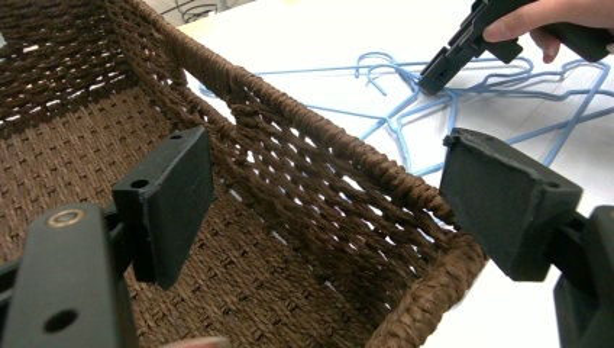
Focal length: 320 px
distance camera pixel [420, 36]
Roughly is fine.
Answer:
It's about 44 centimeters away.
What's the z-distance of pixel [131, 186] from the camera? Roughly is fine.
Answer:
Roughly 7 centimeters from the viewpoint.
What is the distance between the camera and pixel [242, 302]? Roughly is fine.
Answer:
Depth: 20 centimeters.
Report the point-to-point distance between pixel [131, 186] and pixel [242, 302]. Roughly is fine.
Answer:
Around 15 centimeters, point to point.
